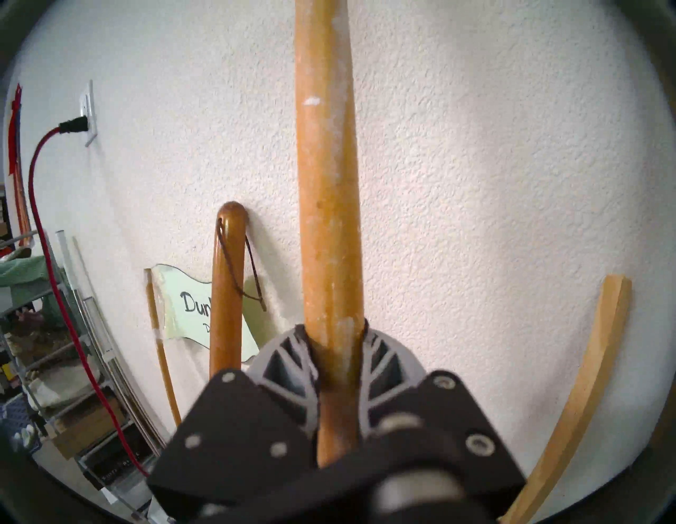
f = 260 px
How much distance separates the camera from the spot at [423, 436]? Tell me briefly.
Roughly 2.1 in.
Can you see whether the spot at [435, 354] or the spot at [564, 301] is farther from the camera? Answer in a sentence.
The spot at [435, 354] is further away.
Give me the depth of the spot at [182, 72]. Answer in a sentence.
That's 10.3 in.
